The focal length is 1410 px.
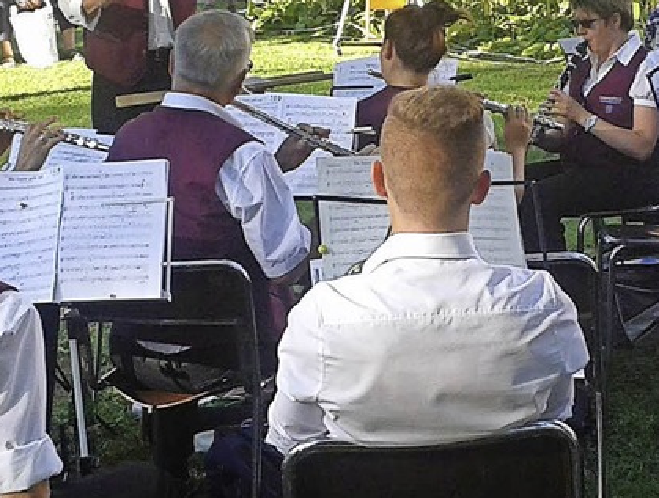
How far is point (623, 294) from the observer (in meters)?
5.19

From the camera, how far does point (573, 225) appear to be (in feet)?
20.7

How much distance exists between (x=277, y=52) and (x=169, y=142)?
823 centimetres

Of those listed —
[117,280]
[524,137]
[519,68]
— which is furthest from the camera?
[519,68]

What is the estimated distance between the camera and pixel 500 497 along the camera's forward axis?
2.23 metres

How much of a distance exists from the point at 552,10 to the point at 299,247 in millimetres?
8126

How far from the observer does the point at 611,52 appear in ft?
16.6

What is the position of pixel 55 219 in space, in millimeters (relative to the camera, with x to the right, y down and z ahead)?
(-614, -67, 3136)

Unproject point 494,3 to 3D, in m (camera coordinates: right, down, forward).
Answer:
(1.35, -2.00, 11.48)

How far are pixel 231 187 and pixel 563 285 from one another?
85cm

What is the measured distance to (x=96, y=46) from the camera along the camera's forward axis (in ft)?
18.2

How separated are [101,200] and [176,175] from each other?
0.39 m

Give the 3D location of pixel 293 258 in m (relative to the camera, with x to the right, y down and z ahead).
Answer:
(-0.09, 0.02, 3.60)

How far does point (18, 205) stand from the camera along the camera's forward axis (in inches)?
124

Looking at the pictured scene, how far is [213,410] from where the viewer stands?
429 centimetres

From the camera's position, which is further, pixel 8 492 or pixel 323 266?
pixel 323 266

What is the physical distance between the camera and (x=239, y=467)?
3640 millimetres

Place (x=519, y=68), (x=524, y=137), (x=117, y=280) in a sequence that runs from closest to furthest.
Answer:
(x=117, y=280) < (x=524, y=137) < (x=519, y=68)

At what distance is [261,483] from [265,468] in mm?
38

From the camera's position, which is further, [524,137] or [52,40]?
[52,40]

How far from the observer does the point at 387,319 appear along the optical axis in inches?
88.1

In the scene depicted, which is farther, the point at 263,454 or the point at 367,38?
the point at 367,38

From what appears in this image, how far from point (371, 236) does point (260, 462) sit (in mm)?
690
